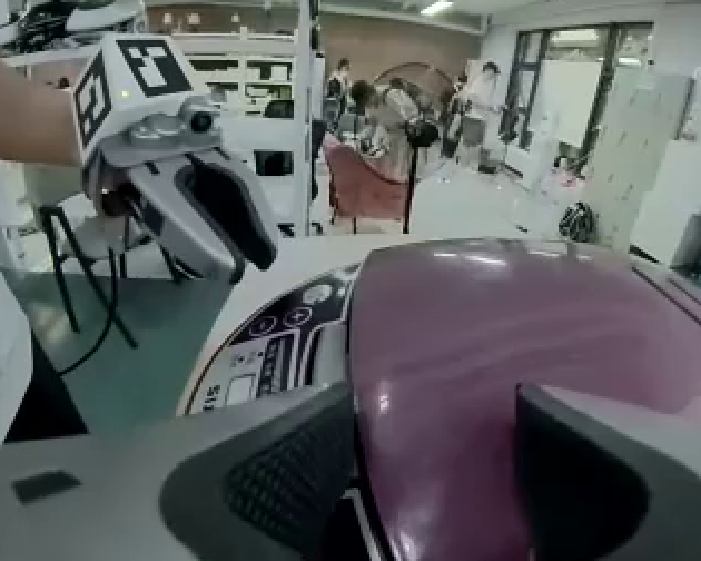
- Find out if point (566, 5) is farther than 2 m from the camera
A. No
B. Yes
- B
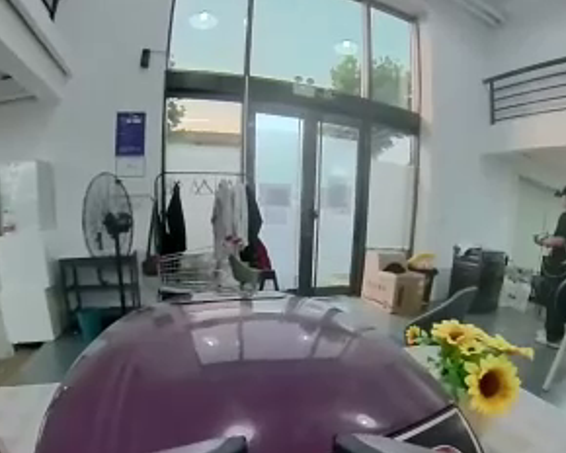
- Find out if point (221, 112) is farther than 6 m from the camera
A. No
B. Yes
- A
